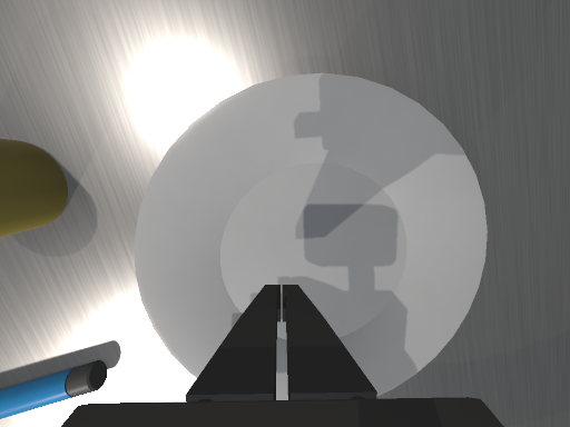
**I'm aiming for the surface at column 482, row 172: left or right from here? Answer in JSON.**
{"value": "right"}

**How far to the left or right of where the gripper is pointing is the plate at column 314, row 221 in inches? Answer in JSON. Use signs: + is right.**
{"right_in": 0.8}

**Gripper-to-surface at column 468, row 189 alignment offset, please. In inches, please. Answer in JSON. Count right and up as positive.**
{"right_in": 4.4, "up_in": 2.0}

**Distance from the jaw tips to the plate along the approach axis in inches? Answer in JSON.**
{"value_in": 1.1}

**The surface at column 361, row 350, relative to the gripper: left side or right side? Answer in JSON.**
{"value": "right"}

